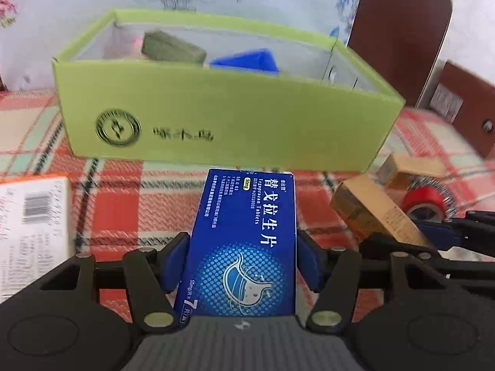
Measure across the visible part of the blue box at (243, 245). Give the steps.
Physical span ~ 5.2 cm
Edge pixels: (190, 243), (295, 247)
Apparent span = sqrt((295 - 190)**2 + (247 - 243)**2) = 105 px
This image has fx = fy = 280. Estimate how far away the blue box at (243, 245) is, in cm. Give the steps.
Distance = focal length * physical span / apparent span = 280 * 5.2 / 105 = 13.9 cm
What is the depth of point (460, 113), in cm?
41.2
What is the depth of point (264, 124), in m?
0.211
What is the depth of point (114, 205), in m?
0.188
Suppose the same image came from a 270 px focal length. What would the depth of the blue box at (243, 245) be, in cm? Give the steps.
Distance = focal length * physical span / apparent span = 270 * 5.2 / 105 = 13.4 cm
